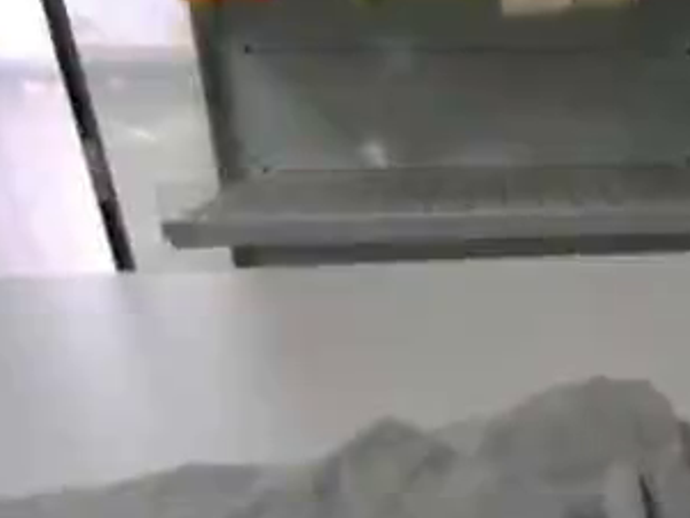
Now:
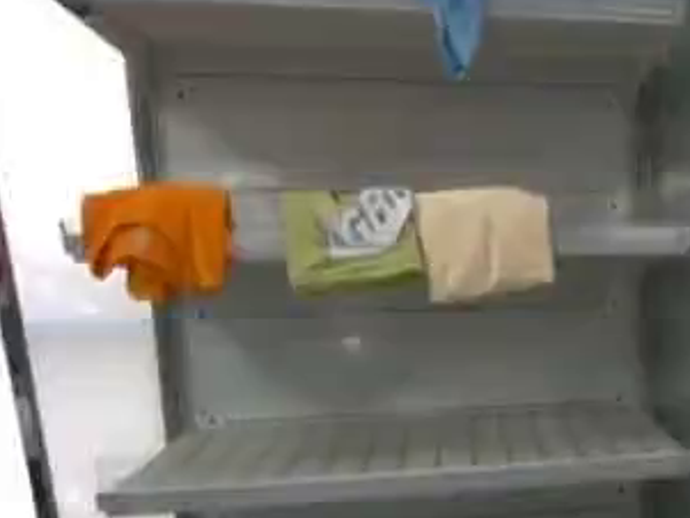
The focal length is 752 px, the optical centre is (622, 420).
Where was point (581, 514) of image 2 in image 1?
hidden
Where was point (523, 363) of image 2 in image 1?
[590, 116]
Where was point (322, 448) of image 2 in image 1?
[384, 191]
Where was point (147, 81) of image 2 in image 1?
out of view
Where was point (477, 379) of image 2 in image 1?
[541, 132]
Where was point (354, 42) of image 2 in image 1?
out of view
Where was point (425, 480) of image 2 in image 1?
[495, 219]
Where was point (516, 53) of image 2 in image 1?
out of view
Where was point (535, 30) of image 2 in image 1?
out of view
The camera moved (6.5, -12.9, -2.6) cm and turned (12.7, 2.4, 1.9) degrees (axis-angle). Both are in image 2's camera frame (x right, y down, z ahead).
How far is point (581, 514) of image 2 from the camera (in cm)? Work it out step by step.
In image 1: hidden, so can't triangulate
Depth ≈ 158.9 cm
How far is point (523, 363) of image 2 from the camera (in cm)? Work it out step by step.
In image 1: (590, 116)
Lens distortion: small
With the camera's turn undone = (590, 116) rotated by (-12.7, -2.4, -1.9) degrees = (554, 298)
Disparity in y = 298 - 363 = -65 px
Pixels from centre = 298 - 420 = -122 px
Depth = (focal length · move down - pixels from centre · move ahead) / disparity = (752 · (-12.9) - (-122) · (-2.6)) / (-65) = (-9700.8 - 317.2) / (-65) = -10018 / (-65) = 154.1 cm
